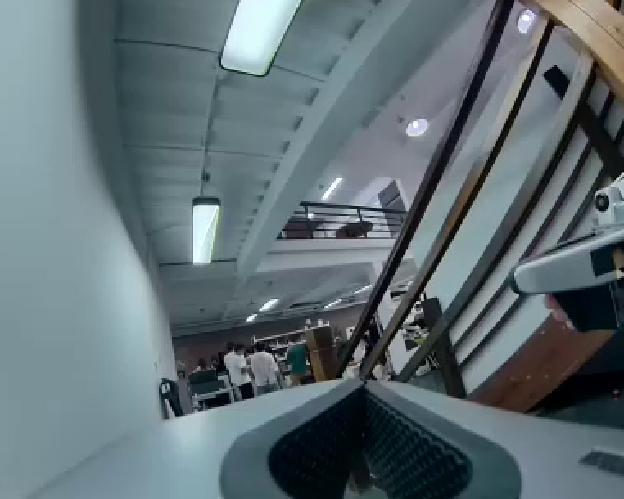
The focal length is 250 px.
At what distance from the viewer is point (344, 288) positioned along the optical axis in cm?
539.2

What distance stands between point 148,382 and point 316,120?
2252 mm

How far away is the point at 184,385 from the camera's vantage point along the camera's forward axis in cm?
299.5

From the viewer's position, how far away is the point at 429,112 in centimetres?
342.8

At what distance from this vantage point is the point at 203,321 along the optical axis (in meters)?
5.547

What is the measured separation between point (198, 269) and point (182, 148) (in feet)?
7.740

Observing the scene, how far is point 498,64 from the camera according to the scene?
2200 millimetres

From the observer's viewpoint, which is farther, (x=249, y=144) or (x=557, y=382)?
(x=249, y=144)

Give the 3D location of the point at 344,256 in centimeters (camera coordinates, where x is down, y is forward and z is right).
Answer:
(11.9, 455.3, 59.9)

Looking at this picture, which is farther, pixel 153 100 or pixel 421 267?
pixel 153 100

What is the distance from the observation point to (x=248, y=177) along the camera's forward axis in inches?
83.88

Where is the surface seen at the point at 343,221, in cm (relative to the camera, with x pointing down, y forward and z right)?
(-57.3, 500.0, 62.1)

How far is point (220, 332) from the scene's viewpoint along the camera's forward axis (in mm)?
5952

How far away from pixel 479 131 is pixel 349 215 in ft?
10.565

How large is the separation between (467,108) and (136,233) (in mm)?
2481

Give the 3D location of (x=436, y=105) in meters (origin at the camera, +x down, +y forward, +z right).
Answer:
(-2.348, 3.321, 1.880)

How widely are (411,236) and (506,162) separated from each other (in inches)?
65.28

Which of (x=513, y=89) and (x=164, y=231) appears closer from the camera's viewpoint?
(x=513, y=89)

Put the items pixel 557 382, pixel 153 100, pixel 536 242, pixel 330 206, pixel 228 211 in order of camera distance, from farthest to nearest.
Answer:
pixel 330 206
pixel 228 211
pixel 536 242
pixel 153 100
pixel 557 382

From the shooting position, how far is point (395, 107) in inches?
132.26

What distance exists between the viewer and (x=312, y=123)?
59.97 inches

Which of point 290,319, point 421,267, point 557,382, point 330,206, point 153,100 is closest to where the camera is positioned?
point 557,382

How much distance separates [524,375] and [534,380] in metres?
0.040
